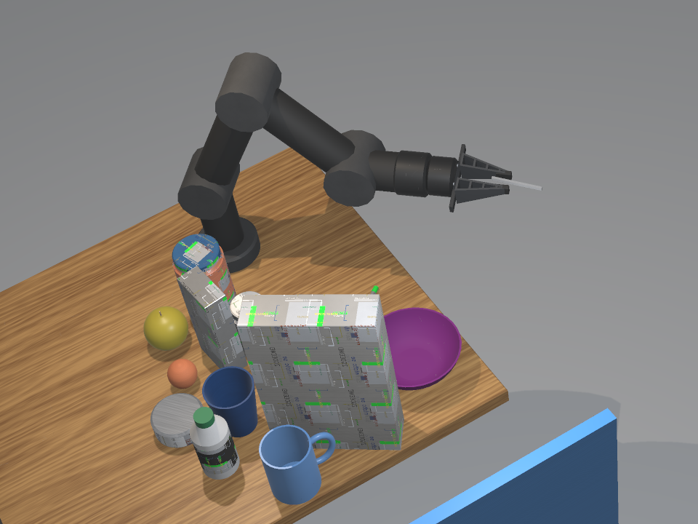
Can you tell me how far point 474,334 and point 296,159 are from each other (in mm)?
964

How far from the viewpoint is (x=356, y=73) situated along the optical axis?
4186 mm

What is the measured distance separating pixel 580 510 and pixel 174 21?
2731 mm

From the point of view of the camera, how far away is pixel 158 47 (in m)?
4.39

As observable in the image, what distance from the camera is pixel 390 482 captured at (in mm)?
3284

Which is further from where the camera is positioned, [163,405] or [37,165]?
[37,165]

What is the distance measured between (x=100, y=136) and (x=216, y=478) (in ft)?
6.78

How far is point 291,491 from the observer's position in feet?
7.22

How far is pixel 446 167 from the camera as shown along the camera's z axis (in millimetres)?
2304

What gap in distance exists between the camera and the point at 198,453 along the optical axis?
2.24 metres

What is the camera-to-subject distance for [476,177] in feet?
7.67

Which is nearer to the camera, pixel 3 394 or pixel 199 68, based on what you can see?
pixel 3 394

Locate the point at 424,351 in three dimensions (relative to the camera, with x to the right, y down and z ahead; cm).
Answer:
(12.0, 14.2, 237.7)

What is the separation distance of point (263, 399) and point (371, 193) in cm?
37.3

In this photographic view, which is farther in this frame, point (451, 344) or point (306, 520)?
point (306, 520)

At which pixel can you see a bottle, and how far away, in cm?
(214,444), 221.1 cm

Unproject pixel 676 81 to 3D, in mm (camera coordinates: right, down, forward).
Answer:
(871, -480, 3984)

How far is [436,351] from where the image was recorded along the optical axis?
2372 millimetres
